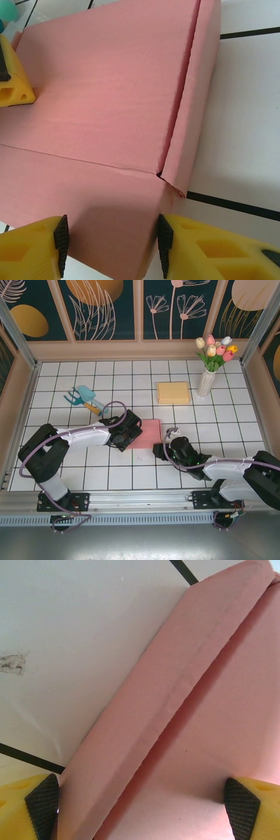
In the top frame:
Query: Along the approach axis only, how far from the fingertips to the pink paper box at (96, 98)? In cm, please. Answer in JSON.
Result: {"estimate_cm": 5.1}
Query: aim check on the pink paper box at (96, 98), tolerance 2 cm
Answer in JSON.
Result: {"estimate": false}
